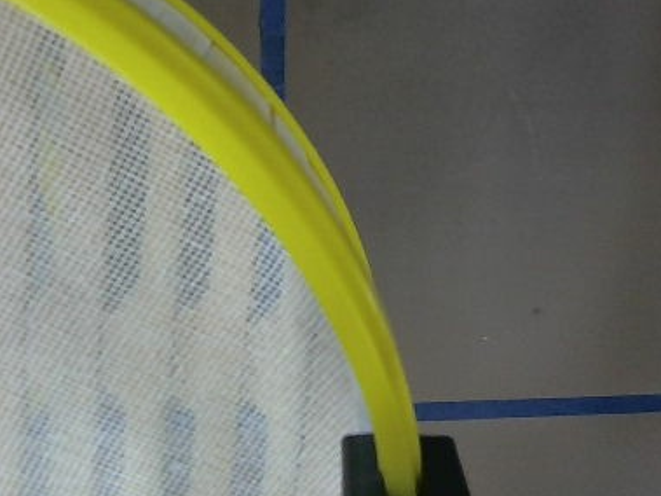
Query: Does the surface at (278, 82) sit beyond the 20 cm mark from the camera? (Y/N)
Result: Y
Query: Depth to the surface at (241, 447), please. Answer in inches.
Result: About 6.5 in from the camera.
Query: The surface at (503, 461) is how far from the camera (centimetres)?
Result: Estimated at 40.7 cm.
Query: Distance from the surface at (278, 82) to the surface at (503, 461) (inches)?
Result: The distance is about 8.6 in.
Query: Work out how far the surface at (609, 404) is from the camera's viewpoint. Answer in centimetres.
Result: About 40.3 cm from the camera.
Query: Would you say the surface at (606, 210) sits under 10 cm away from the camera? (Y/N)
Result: N
